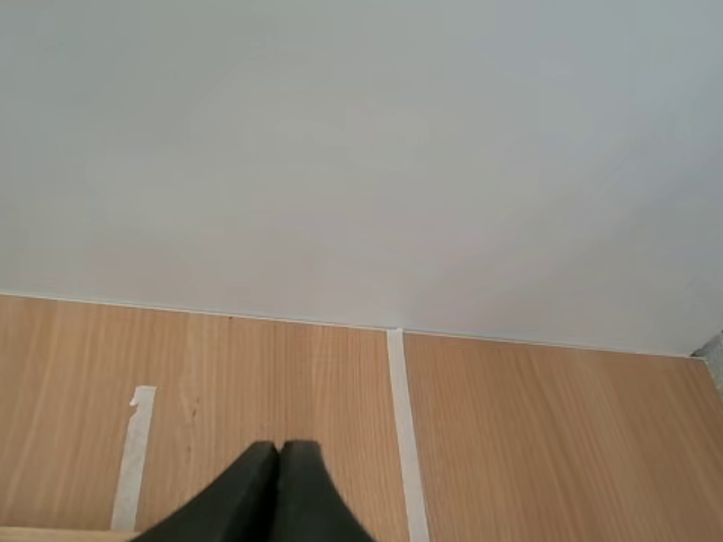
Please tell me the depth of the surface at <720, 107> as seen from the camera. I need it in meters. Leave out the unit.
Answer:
0.294
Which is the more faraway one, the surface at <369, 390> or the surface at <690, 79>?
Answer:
surface at <369, 390>
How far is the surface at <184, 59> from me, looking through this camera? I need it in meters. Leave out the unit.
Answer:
0.255
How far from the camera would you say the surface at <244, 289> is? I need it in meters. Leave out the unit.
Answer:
0.381
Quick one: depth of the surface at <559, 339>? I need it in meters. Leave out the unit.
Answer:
0.449
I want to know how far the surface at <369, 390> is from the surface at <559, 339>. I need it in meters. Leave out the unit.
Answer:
0.162
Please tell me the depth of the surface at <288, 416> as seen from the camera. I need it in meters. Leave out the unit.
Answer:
0.361
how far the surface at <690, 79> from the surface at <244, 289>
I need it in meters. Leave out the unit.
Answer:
0.272
